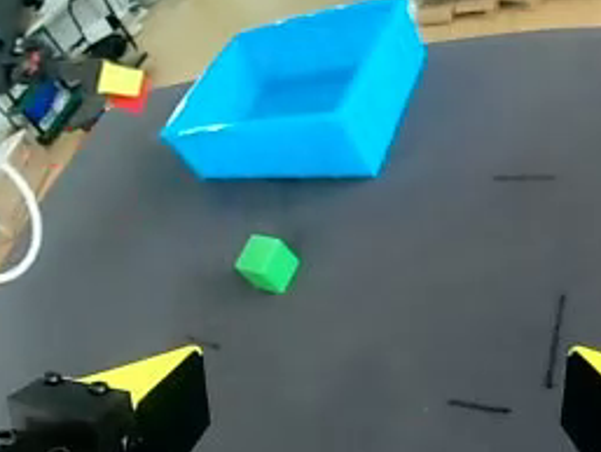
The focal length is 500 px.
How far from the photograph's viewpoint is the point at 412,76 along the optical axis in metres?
0.430

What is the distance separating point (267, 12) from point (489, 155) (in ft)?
8.412

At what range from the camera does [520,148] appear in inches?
13.27

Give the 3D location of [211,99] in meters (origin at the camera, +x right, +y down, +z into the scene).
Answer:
(-0.099, -0.134, 0.520)

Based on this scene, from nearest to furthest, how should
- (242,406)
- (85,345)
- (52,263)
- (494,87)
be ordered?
(242,406)
(494,87)
(85,345)
(52,263)

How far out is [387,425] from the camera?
27.2cm

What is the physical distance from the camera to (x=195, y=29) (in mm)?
3095

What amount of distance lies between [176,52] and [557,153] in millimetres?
3044

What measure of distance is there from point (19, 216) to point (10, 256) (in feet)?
9.602

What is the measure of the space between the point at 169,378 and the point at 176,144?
40.6cm

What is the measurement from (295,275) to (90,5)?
431.4cm

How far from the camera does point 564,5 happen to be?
1469 millimetres

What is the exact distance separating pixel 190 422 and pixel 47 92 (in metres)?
4.372

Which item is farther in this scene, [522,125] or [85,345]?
[85,345]

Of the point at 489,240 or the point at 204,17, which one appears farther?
the point at 204,17

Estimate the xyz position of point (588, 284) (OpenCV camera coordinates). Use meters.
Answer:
(0.164, 0.037, 0.252)

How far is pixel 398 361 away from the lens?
0.293 metres

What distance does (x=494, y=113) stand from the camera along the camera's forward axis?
0.372 m

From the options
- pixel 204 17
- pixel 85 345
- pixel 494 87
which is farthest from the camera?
pixel 204 17

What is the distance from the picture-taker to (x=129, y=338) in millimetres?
442

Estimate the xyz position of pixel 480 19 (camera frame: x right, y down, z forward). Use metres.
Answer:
(0.661, -0.782, 1.670)

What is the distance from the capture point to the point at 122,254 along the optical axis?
53.4 cm
